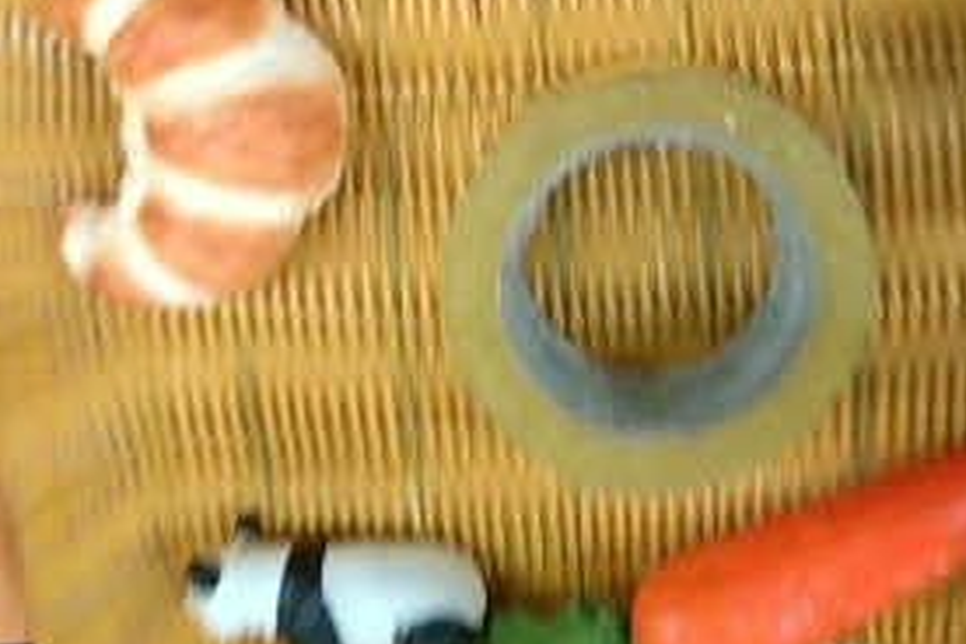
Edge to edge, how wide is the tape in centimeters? Close to 10.9 cm.
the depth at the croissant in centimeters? Roughly 34.7 cm from the viewpoint.
